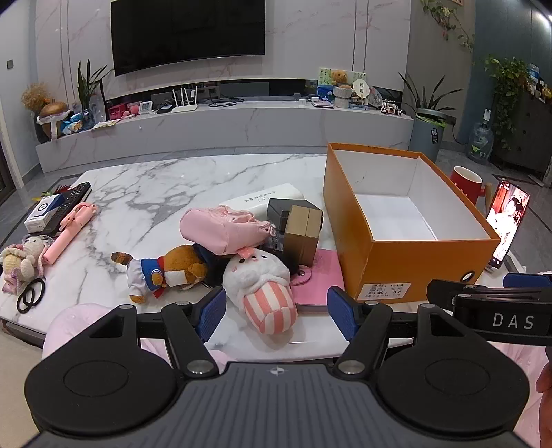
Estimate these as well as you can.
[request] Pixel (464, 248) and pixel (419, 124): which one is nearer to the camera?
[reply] pixel (464, 248)
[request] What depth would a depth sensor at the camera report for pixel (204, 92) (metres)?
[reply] 1.69 meters
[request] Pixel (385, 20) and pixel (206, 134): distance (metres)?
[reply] 1.66 meters
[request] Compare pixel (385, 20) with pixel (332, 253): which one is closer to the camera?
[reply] pixel (332, 253)
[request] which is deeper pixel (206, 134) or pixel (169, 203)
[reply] pixel (206, 134)
